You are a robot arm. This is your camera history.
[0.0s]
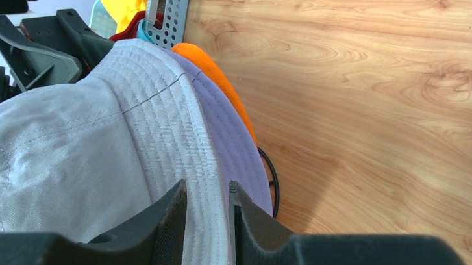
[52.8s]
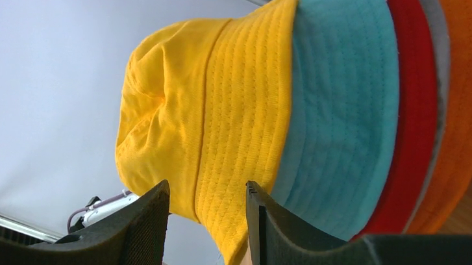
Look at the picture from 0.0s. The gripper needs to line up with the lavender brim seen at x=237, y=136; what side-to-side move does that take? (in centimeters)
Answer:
1.8 right
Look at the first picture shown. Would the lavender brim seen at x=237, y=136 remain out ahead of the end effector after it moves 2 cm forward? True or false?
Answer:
true
